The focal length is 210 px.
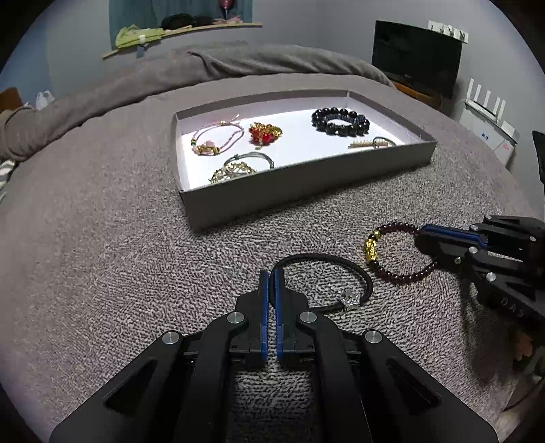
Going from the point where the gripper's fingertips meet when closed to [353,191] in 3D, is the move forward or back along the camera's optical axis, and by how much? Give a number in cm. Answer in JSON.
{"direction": "forward", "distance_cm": 3.5}

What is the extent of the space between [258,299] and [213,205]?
66 millimetres

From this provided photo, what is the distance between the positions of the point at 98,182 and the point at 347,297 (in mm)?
294

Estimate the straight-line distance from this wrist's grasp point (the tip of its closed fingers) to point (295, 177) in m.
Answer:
0.069

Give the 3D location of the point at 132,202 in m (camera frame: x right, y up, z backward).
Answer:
(-0.133, 0.021, -0.167)

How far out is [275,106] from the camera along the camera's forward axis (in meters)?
0.276

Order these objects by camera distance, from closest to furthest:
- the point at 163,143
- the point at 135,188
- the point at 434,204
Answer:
the point at 434,204 < the point at 135,188 < the point at 163,143

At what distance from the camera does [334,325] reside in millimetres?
71

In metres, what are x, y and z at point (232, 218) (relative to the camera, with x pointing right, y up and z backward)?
(-0.028, 0.004, -0.143)

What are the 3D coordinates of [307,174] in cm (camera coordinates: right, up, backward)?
(2.4, 3.5, -14.2)

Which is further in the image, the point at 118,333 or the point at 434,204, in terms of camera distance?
the point at 434,204

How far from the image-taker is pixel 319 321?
0.243 feet

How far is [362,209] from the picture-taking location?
152mm

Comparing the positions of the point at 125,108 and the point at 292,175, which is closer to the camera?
the point at 292,175

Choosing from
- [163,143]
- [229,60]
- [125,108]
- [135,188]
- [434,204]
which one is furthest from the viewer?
[229,60]

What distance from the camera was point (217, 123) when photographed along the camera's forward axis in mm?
258

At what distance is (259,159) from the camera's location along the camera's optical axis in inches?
7.90

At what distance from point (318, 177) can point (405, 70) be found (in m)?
1.546

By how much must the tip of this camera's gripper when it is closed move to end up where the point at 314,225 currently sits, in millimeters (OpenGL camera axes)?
(29, 34, -11)

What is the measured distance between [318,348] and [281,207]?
0.347ft

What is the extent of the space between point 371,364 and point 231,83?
61.3 centimetres

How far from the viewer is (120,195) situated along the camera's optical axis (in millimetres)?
176

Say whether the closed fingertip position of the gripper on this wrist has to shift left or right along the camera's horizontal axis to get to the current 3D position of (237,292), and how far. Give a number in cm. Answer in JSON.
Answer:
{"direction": "left", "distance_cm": 1.9}

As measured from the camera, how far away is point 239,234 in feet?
0.450

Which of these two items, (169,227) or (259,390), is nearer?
(259,390)

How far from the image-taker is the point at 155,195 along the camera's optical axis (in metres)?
0.172

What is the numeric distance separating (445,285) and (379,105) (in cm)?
28.1
